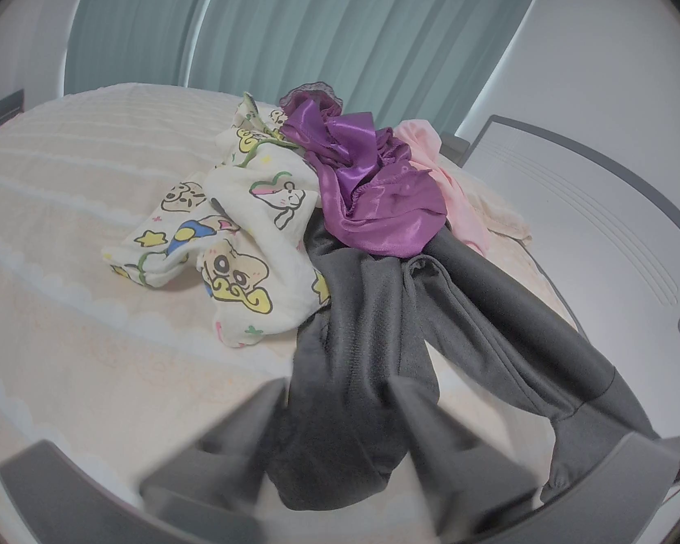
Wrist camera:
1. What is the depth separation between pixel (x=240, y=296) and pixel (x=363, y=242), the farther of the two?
approximately 5 cm
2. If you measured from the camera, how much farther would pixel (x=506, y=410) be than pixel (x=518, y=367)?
approximately 2 cm
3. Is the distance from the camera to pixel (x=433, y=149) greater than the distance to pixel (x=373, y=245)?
yes
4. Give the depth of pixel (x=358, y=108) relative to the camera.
approximately 111 cm
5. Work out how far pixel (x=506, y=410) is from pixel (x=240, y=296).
approximately 23 cm
